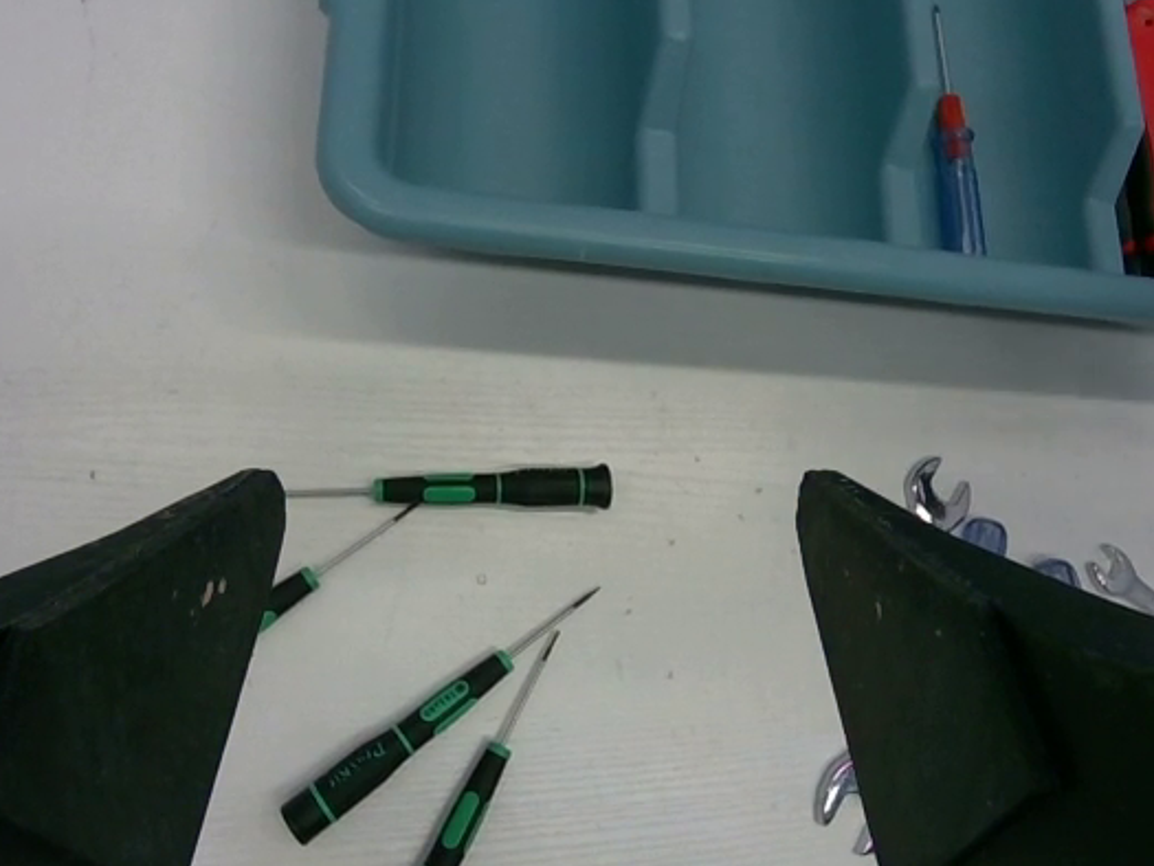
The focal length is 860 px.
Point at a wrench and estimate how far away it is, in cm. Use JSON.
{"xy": [928, 497], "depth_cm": 41.9}
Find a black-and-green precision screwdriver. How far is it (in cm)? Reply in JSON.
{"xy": [372, 761], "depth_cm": 31.3}
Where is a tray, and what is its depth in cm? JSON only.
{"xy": [640, 62], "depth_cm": 36.7}
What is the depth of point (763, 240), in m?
0.318
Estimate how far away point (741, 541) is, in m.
0.388
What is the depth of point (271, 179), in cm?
36.6
